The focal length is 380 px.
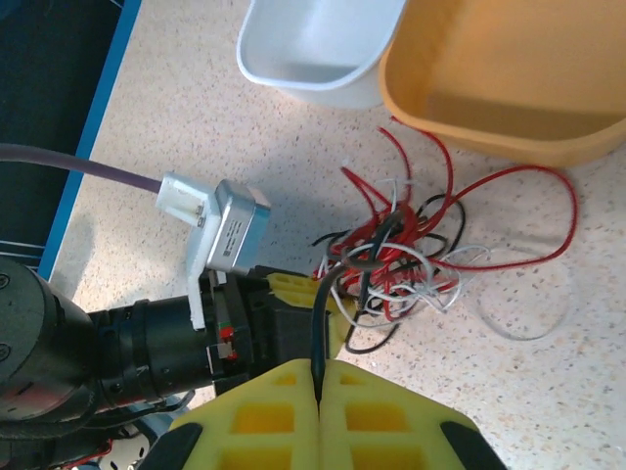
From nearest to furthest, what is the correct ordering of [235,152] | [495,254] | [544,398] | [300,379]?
[300,379] → [544,398] → [495,254] → [235,152]

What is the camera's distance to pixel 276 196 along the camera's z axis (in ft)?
1.252

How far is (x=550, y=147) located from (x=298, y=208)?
0.216 meters

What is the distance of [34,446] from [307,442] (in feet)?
1.408

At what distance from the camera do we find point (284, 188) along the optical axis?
14.88 inches

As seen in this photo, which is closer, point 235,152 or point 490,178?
point 490,178

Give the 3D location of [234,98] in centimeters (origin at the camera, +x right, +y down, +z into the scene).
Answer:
(-9.2, -16.2, 44.0)

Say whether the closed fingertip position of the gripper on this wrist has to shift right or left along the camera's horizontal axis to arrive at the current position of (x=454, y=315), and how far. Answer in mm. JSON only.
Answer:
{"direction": "right", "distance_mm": 99}

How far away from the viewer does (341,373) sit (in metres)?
0.083

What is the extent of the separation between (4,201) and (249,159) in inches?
17.67

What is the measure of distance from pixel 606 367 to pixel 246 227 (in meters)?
0.225

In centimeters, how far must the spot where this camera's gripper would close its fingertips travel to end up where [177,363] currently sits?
13.6

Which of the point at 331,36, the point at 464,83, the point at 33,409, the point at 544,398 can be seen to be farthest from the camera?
the point at 331,36

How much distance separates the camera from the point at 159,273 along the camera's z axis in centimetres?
45.5

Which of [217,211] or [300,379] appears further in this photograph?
[217,211]

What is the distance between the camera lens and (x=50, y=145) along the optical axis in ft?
2.025

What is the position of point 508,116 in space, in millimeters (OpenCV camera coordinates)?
(139, -88, 274)

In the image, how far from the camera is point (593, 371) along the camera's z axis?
228mm

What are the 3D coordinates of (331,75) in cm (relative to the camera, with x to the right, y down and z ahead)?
(1.6, -15.6, 36.6)

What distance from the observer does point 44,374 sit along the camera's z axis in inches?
5.69

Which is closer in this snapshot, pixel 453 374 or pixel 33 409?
pixel 33 409

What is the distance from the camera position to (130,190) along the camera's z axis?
0.518 meters

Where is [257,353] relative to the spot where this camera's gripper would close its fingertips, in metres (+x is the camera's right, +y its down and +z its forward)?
(-0.032, 0.028, 0.115)

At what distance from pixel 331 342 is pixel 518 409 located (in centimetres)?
13.2

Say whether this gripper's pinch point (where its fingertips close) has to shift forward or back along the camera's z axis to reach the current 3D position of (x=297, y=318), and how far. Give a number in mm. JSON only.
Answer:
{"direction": "forward", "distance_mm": 122}

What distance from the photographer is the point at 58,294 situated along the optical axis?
0.520 ft

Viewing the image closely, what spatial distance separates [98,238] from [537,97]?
549mm
